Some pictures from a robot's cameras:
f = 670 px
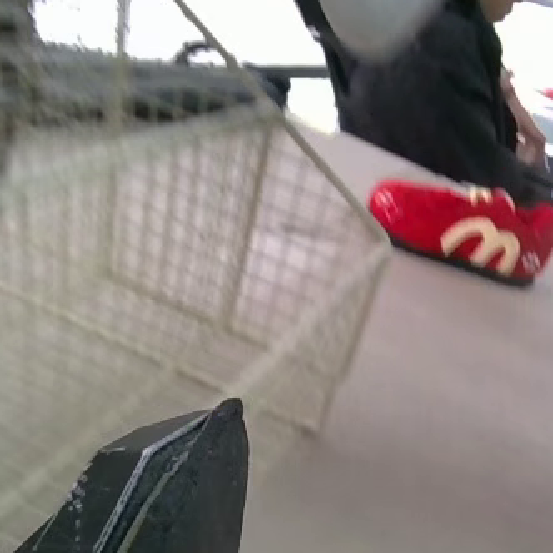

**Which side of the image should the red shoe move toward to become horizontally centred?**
Left

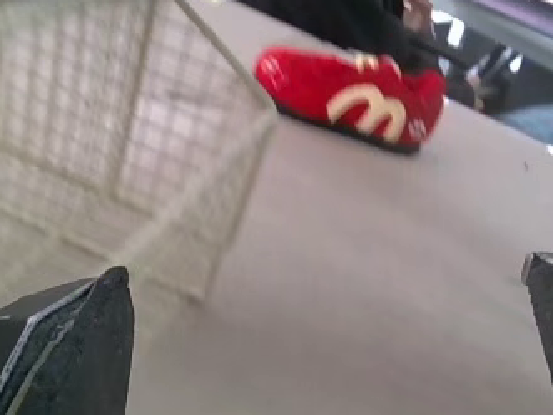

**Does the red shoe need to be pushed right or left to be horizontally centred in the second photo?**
Left

